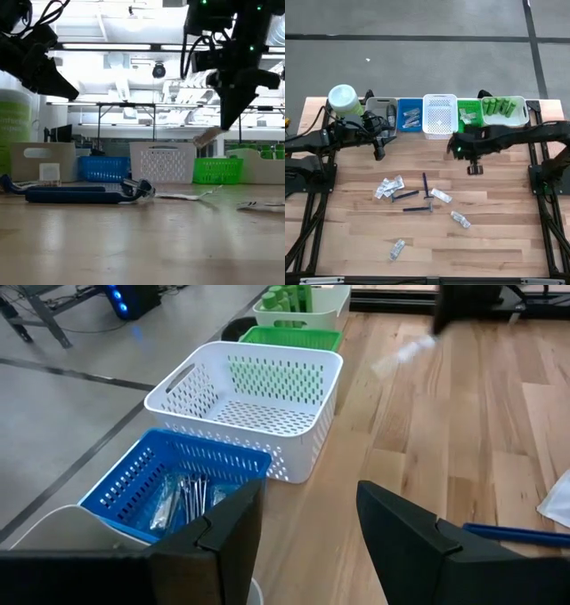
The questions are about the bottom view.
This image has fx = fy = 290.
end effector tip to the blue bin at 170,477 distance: 0.27 m
